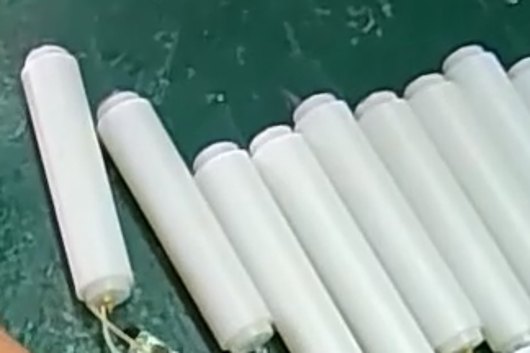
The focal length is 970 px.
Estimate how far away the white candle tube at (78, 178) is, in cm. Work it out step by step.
Edge pixels: (43, 45), (111, 308)
Actual size ≈ 8.6 cm
Apparent size = √((111 - 43)² + (308 - 45)²) = 272 px
Depth = focal length × actual size / apparent size = 970 × 8.6 / 272 = 30.7 cm
